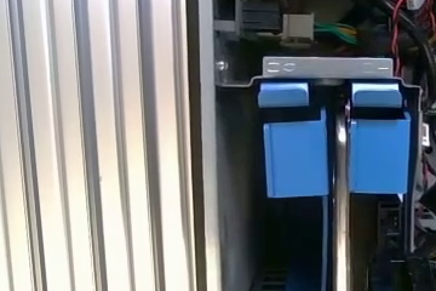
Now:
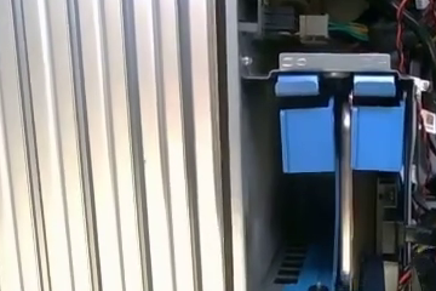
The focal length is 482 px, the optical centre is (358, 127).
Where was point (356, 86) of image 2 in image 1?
[355, 96]
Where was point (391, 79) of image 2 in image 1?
[396, 87]
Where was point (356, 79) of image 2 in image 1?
[355, 87]
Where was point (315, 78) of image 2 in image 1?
[305, 86]
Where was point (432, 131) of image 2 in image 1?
[426, 143]
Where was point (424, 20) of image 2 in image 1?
[417, 21]
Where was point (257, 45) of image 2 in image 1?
[232, 48]
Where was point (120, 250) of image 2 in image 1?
[72, 279]
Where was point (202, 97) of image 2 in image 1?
[167, 106]
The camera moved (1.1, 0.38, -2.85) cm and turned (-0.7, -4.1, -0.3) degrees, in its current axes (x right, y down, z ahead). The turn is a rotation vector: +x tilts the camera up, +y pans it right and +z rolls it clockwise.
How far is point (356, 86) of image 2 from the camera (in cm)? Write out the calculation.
In image 1: (355, 96)
Lens distortion: small
With the camera's turn undone = (355, 96) rotated by (0.7, 4.1, 0.3) degrees = (390, 90)
Parallax in x = 390 − 356 = 34 px
Pixels from centre = 390 − 358 = 32 px
Depth = (focal length × move right − pixels from centre × move ahead) / parallax = (482 × 1.1 − 32 × (-2.85)) / 34 = (530.2 − (-91.2)) / 34 = 621.4 / 34 = 18.3 cm
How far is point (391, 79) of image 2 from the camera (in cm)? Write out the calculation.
In image 1: (396, 87)
Lens distortion: small
With the camera's turn undone = (396, 87) rotated by (0.7, 4.1, 0.3) degrees = (431, 81)
Parallax in x = 431 − 391 = 40 px
Pixels from centre = 431 − 358 = 73 px
Depth = (focal length × move right − pixels from centre × move ahead) / parallax = (482 × 1.1 − 73 × (-2.85)) / 40 = (530.2 − (-208.05)) / 40 = 738.25 / 40 = 18.5 cm
